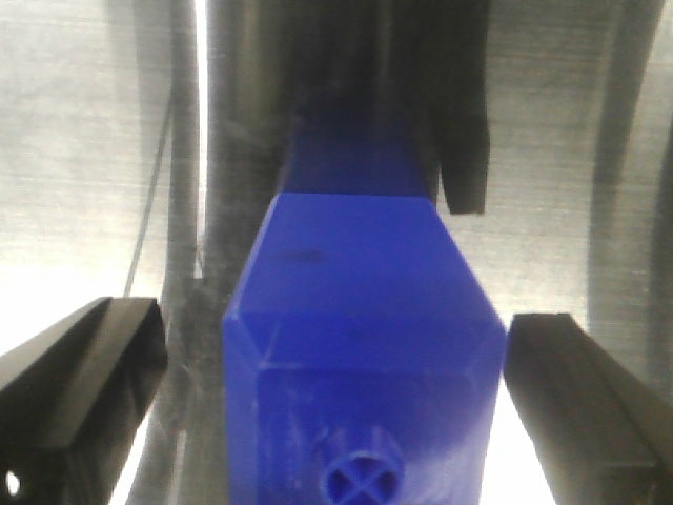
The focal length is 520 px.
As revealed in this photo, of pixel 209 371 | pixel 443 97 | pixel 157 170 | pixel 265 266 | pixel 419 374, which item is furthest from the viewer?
pixel 209 371

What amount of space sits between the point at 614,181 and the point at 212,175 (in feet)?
0.359

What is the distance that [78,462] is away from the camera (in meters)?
0.073

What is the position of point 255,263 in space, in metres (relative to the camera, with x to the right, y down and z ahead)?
(-0.013, 0.006, 0.100)

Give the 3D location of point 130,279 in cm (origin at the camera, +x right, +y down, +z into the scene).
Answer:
(-5.6, 1.5, 15.5)

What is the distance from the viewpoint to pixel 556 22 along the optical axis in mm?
127

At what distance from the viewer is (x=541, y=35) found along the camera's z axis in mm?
128

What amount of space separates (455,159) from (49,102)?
0.371ft

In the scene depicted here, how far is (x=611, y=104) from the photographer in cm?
13.5

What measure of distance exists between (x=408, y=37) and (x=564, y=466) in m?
0.100

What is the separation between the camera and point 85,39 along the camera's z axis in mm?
141

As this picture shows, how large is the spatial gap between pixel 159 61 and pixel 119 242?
56 millimetres

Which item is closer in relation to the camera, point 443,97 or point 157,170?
point 443,97

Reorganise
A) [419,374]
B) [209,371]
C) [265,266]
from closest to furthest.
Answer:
[419,374]
[265,266]
[209,371]

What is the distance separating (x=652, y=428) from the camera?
7.4cm

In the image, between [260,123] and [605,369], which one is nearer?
[605,369]

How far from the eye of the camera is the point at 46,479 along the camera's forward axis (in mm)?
70

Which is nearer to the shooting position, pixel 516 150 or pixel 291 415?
pixel 291 415

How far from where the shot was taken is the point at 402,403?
0.256 ft

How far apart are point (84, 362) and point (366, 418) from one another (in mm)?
48

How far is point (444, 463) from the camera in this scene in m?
0.082

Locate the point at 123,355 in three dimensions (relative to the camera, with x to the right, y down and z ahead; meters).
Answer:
(-0.034, 0.022, 0.090)

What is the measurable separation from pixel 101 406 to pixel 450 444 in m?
0.054
